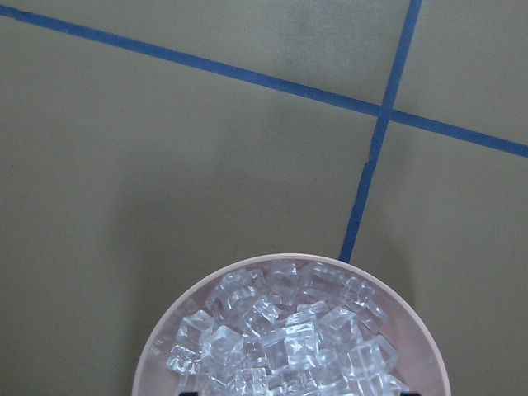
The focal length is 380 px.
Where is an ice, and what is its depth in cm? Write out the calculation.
Position in the image: (340, 330)
Endpoints: (333, 309), (345, 348)
Apparent span = √((345 − 333)² + (348 − 309)²) = 41 px
True span ≈ 2.8 cm
Distance = focal length × true span / apparent span = 380 × 2.8 / 41 = 26.0 cm
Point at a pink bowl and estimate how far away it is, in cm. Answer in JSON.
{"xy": [421, 367], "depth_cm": 26.2}
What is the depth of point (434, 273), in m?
0.334
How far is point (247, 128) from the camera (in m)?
0.336
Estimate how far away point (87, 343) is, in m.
0.339
